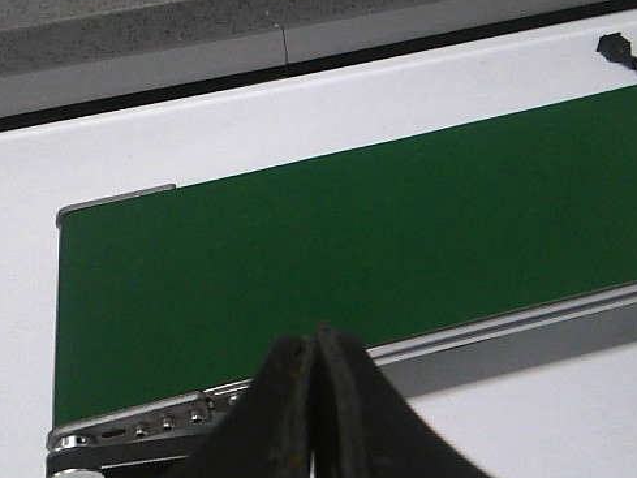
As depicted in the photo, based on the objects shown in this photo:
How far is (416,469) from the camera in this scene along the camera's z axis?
0.07 m

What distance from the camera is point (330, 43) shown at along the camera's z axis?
58.8cm

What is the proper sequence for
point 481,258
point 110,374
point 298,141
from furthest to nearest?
point 298,141, point 481,258, point 110,374

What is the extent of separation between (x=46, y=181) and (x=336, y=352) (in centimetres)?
49.3

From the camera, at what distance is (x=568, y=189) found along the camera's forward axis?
15.70 inches

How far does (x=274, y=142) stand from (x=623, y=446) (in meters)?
0.34

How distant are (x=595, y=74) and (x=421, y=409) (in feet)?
1.17

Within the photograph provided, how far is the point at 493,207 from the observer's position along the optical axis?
394 mm

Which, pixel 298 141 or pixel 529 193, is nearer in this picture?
pixel 529 193

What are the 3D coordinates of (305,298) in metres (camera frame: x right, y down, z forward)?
(-0.007, 0.034, 0.363)

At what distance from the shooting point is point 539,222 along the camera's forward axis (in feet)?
1.26

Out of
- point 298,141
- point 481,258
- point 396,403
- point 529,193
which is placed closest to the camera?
point 396,403

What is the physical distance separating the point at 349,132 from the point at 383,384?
1.545 feet

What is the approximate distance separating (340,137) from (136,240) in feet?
0.71

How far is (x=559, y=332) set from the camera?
37.6cm

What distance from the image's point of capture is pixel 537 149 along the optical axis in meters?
0.42

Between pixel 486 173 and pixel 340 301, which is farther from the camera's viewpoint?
pixel 486 173

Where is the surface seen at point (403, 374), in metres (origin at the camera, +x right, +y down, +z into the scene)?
(0.050, 0.079, 0.379)

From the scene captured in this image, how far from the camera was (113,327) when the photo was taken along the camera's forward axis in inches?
14.18

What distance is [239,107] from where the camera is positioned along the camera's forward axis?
58.0 cm

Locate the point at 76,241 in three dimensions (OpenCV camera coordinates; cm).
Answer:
(-15.1, 0.2, 40.1)

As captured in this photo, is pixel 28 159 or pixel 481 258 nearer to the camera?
pixel 481 258

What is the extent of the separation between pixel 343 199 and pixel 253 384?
31.9 centimetres
